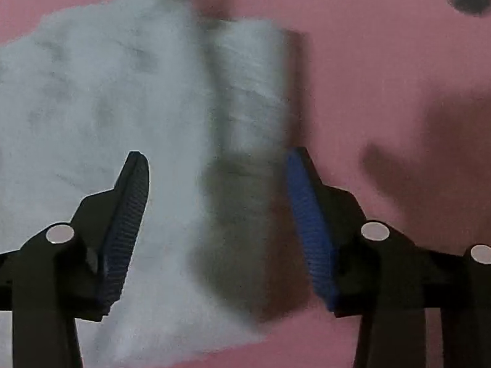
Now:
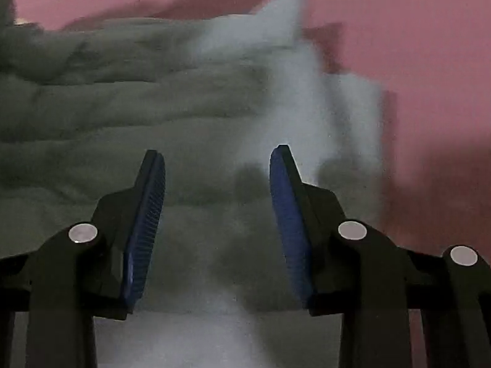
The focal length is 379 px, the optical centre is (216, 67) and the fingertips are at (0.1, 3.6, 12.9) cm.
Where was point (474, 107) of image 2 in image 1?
[400, 33]
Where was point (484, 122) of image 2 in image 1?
[413, 46]
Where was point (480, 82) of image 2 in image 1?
[406, 7]
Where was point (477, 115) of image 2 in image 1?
[404, 40]
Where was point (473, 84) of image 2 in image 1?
[398, 10]
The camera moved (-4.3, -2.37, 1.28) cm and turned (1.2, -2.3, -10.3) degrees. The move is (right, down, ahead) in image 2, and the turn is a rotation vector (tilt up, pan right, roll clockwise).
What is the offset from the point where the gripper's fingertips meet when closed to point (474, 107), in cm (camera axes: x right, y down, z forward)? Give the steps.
Same point in image 1: (400, 33)
Lens distortion: too large to triangulate
Estimated depth ≈ 23.1 cm
Right of the camera ≈ 18.9 cm
Down from the camera ≈ 2.9 cm
From the fingertips = (right, down, depth) - fingertips = (18.9, 2.9, 23.1) - (0.1, 3.6, 12.9) = (18.8, -0.7, 10.2) cm
Between the fingers? no
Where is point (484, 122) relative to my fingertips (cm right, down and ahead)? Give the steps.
Same point in image 1: (413, 46)
Lens distortion: too large to triangulate
Estimated depth ≈ 22.0 cm
Right of the camera ≈ 19.2 cm
Down from the camera ≈ 4.0 cm
From the fingertips = (right, down, depth) - fingertips = (19.2, 4.0, 22.0) - (0.1, 3.6, 12.9) = (19.1, 0.4, 9.1) cm
Between the fingers? no
